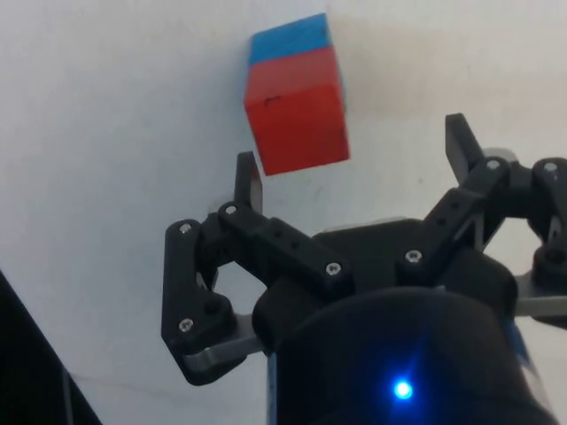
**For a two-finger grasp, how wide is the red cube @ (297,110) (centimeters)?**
5

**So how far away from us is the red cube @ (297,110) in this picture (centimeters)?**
28

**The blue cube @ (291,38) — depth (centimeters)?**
33

